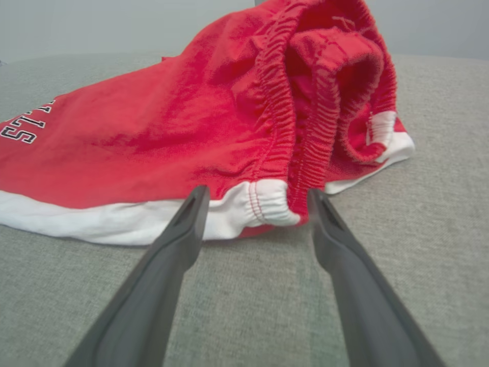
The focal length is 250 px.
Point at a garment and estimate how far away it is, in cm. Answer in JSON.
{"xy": [165, 117], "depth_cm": 16.2}
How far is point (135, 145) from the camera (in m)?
0.166
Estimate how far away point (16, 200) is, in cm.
16.2
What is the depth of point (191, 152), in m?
0.159
